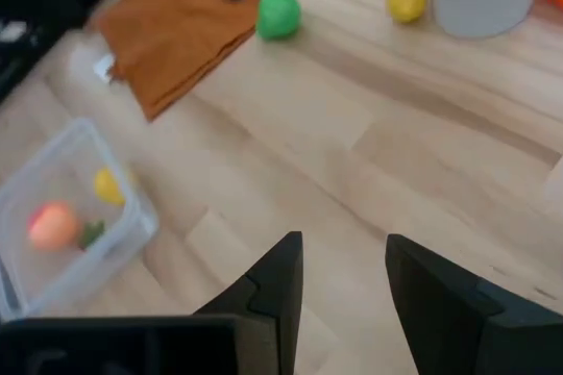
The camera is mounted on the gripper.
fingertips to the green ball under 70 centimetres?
yes
